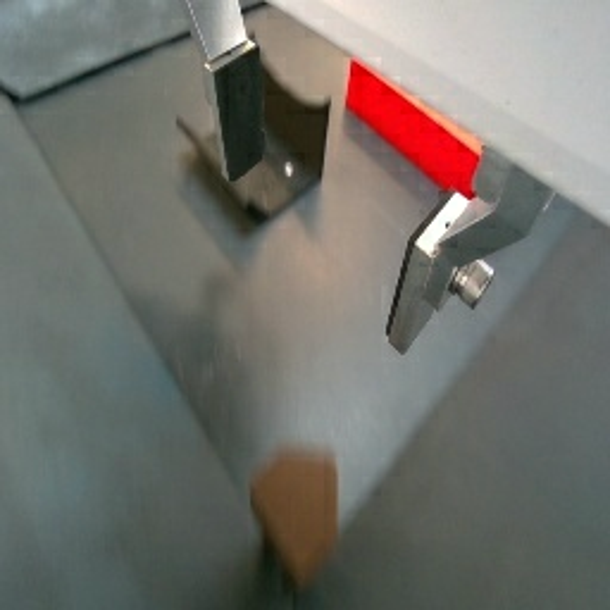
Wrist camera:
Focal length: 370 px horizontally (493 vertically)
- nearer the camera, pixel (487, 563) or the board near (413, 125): pixel (487, 563)
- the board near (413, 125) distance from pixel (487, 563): 13.6in
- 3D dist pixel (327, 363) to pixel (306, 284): 2.5in
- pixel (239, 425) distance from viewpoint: 11.3in
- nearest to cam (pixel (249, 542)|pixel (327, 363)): pixel (249, 542)
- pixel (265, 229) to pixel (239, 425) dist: 6.2in
